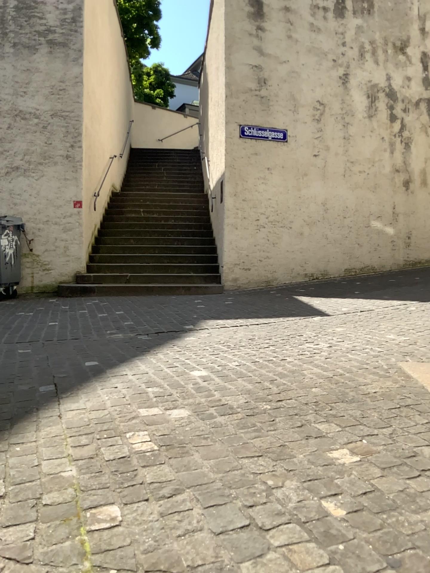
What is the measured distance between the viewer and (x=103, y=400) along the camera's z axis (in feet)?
7.44

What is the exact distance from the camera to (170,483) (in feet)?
4.93

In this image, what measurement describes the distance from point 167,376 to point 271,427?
0.93 meters

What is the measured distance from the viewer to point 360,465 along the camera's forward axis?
5.33 ft

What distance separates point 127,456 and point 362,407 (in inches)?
43.6

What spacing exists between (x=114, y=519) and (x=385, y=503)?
30.8 inches

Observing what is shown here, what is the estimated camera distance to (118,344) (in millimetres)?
3818

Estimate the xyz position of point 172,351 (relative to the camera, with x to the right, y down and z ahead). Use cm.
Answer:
(-32, 49, 349)

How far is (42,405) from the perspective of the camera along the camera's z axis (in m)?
2.19

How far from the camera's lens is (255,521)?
4.27 feet

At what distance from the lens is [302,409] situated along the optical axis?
216 cm

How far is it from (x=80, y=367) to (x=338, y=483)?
195cm

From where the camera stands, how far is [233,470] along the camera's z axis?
1589 mm

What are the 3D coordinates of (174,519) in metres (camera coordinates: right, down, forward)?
(-0.11, 0.65, 1.31)

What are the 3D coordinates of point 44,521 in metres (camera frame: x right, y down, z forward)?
(-0.47, 0.65, 1.30)

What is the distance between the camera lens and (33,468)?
160 cm
